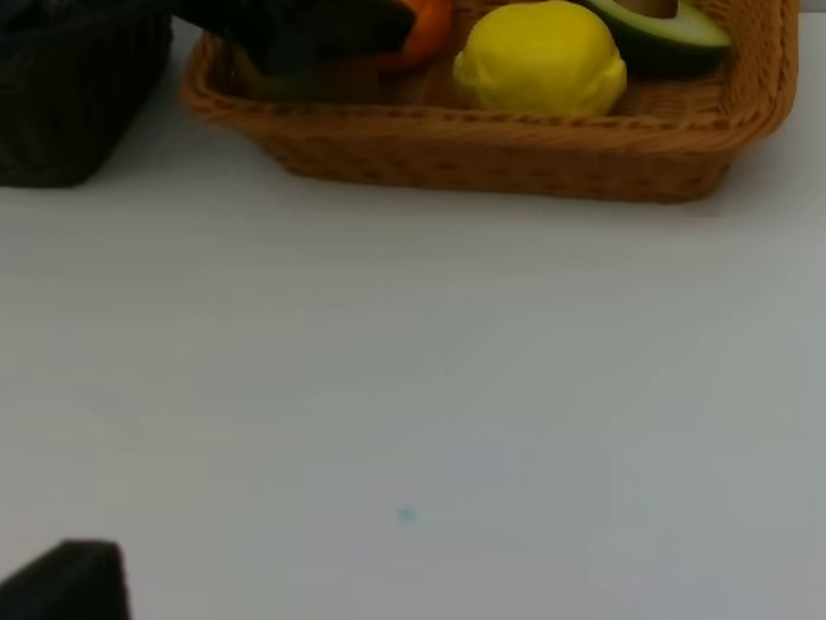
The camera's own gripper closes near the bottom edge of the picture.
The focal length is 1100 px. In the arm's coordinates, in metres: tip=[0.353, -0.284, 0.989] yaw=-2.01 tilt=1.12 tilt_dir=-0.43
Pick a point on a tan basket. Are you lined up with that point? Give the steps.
Tan basket: at (667, 145)
Going straight down, the gripper lands: below the image
Offset right in the image ≈ 0.048 m
Offset up in the image ≈ 0.323 m
Image right, in the arm's axes = (cos(yaw), sin(yaw)) = (cos(-2.01), sin(-2.01)) = (-0.425, -0.905)
Image up, in the arm's axes = (-sin(yaw), cos(yaw)) = (0.905, -0.425)
Move = offset right · image right + offset up · image up = 0.048 · (-0.425, -0.905) + 0.323 · (0.905, -0.425) = (0.272, -0.181) m
Target = tip + move = (0.353, -0.284) + (0.272, -0.181) = (0.625, -0.465) m
Distance to move = √(0.272² + (-0.181)²) = 0.327 m
Lined up (within 0.02 m)? 0.327 ≥ 0.02, so no
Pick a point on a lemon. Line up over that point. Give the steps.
Lemon: at (545, 57)
Going straight down, the gripper lands: below the image
Offset right in the image ≈ -0.004 m
Offset up in the image ≈ 0.388 m
Image right, in the arm's axes = (cos(yaw), sin(yaw)) = (cos(-2.01), sin(-2.01)) = (-0.425, -0.905)
Image up, in the arm's axes = (-sin(yaw), cos(yaw)) = (0.905, -0.425)
Move = offset right · image right + offset up · image up = -0.004 · (-0.425, -0.905) + 0.388 · (0.905, -0.425) = (0.353, -0.161) m
Target = tip + move = (0.353, -0.284) + (0.353, -0.161) = (0.706, -0.445) m
Distance to move = √(0.353² + (-0.161)²) = 0.388 m
Lined up before moving (within 0.02 m)? 0.388 ≥ 0.02, so no
